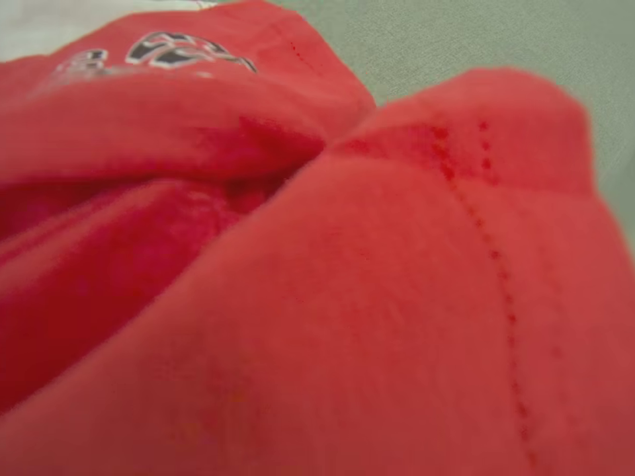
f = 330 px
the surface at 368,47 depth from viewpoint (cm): 26.5
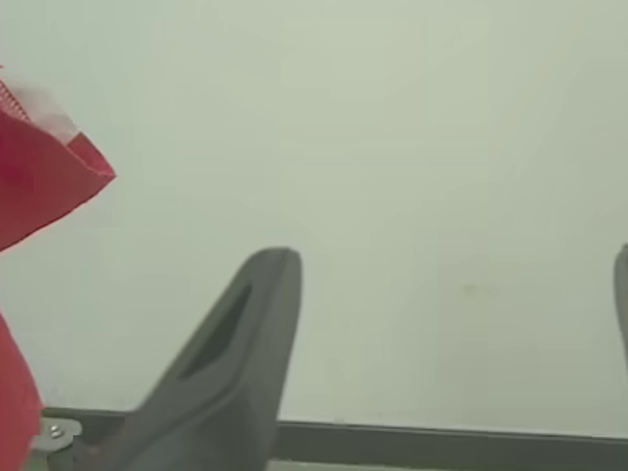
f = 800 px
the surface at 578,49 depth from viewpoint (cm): 56.0
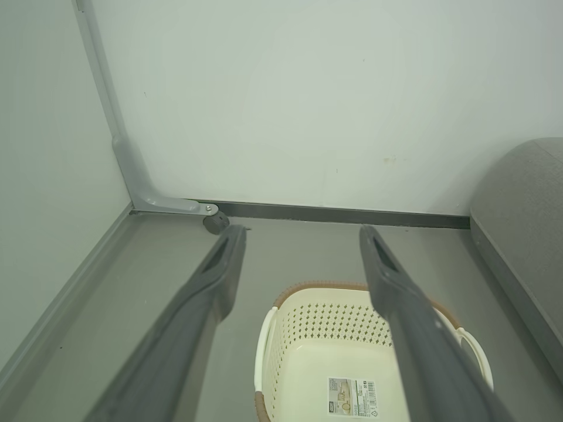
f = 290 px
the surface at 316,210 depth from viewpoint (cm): 79.0
